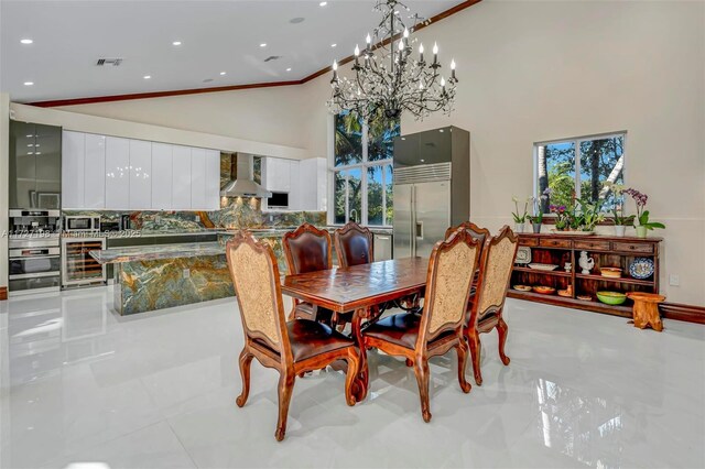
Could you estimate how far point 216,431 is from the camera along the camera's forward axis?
1966 mm

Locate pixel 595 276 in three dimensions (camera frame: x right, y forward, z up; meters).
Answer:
(2.94, 4.44, -0.51)

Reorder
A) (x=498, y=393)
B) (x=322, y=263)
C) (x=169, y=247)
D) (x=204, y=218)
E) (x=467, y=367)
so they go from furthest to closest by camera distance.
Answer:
(x=204, y=218) → (x=169, y=247) → (x=322, y=263) → (x=467, y=367) → (x=498, y=393)

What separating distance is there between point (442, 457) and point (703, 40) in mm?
5036

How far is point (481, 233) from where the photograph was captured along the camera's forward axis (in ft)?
11.5

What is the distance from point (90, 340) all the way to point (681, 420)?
14.6ft

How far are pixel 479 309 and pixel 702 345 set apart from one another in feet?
7.90

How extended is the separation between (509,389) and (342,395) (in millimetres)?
1114

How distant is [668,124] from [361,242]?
146 inches

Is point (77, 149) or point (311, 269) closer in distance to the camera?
point (311, 269)

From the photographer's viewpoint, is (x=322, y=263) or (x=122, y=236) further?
(x=122, y=236)

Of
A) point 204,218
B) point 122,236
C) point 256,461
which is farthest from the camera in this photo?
point 204,218

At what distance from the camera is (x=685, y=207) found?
4.02m

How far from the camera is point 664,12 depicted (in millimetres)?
4098

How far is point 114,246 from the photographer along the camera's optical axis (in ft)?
19.6

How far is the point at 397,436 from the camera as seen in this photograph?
1921 mm

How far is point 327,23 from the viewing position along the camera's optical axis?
5.54 m

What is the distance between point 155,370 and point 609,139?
18.1ft

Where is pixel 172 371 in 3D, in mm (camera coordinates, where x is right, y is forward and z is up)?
(-1335, 2717, -1016)

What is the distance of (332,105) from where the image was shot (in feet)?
11.2

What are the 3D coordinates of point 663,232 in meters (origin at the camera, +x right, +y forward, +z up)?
(3.54, 4.17, 0.02)

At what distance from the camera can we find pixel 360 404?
224 cm

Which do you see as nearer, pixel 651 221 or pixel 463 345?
pixel 463 345
